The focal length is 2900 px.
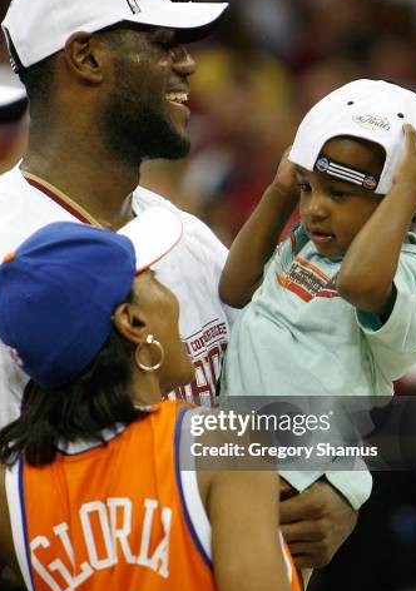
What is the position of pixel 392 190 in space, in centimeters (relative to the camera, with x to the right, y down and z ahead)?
(35, -20, 556)

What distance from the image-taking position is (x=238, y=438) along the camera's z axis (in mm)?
4632

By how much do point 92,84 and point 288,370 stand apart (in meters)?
0.86

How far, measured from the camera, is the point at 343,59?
1598 cm

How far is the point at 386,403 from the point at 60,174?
2.75 feet

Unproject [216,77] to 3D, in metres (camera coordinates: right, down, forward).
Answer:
(0.05, -1.23, 16.24)

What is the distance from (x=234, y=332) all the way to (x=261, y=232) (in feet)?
0.81

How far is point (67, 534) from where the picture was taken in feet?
15.1

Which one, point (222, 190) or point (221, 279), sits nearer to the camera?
point (221, 279)

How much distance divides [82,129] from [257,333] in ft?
2.16

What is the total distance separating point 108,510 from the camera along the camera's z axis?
4.59 m

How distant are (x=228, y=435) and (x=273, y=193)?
160 cm

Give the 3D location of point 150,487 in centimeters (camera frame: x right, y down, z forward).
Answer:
(-9, 30, 456)

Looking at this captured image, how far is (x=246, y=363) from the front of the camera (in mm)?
5824

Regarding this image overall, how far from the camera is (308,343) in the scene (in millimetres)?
5772

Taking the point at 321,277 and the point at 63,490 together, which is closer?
the point at 63,490

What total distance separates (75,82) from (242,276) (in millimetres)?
546

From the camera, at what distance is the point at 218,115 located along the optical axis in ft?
49.9

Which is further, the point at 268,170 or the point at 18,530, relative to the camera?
the point at 268,170

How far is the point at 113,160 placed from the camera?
621 cm

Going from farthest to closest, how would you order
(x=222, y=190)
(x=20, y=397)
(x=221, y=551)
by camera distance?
(x=222, y=190), (x=20, y=397), (x=221, y=551)

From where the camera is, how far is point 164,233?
520cm

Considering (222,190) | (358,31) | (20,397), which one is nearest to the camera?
(20,397)
